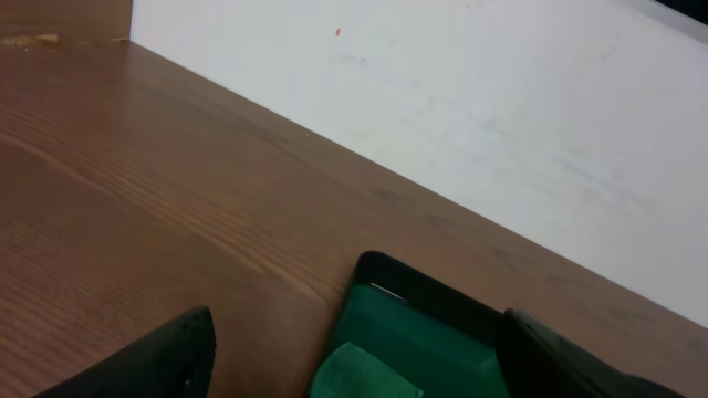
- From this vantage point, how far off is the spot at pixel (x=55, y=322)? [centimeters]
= 22.2
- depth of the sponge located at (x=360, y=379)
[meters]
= 0.243
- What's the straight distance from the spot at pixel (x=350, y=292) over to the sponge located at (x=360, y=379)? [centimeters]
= 9.9
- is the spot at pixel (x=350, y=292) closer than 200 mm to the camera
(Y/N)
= N.
